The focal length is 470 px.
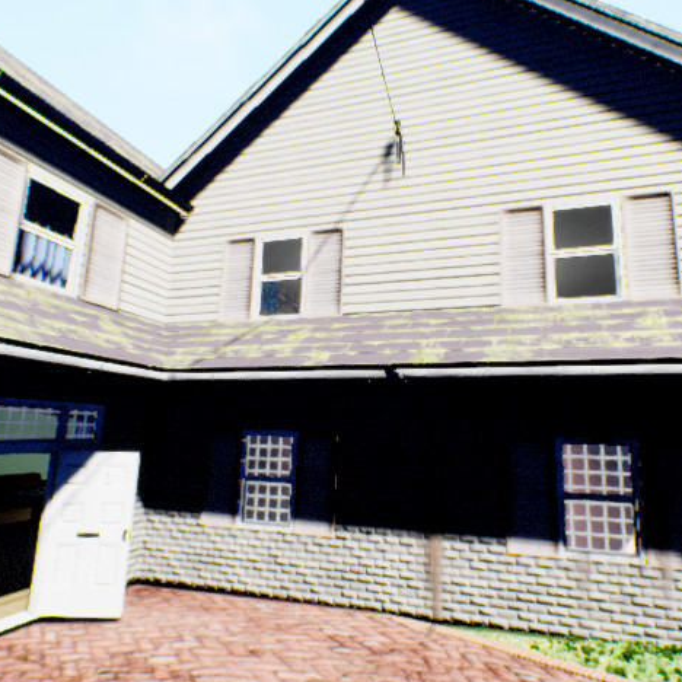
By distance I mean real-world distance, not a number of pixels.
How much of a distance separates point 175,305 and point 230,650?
19.5 ft

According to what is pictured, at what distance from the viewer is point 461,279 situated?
7.27 meters

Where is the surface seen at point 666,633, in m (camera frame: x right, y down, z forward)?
(4.07, 3.64, 5.44)

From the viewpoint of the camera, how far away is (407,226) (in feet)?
25.5

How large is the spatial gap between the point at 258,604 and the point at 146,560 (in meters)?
2.38

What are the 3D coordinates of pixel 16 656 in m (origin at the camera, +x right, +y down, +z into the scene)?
(-3.75, 3.68, 5.69)

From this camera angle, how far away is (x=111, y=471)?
6.99m

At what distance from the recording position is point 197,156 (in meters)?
9.18

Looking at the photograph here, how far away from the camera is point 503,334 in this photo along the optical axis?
6182 mm

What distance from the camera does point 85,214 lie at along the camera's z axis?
7700mm

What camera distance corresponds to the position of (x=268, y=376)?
6.54 metres

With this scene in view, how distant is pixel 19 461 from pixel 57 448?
40.1ft

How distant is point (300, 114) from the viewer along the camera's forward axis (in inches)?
355

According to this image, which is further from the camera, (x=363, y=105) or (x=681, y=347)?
(x=363, y=105)

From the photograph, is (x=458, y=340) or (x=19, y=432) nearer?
(x=458, y=340)

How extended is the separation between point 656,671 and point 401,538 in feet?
11.0

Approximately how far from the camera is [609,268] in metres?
11.2

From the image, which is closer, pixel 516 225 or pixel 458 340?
pixel 458 340

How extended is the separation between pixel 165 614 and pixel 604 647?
5975 millimetres

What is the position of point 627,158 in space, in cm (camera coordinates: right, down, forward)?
(429, -273, 670)

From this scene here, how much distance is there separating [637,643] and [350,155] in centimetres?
844

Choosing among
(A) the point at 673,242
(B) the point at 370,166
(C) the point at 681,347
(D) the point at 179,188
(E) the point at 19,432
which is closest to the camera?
(C) the point at 681,347

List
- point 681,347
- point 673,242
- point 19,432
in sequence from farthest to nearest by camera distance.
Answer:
point 19,432
point 673,242
point 681,347
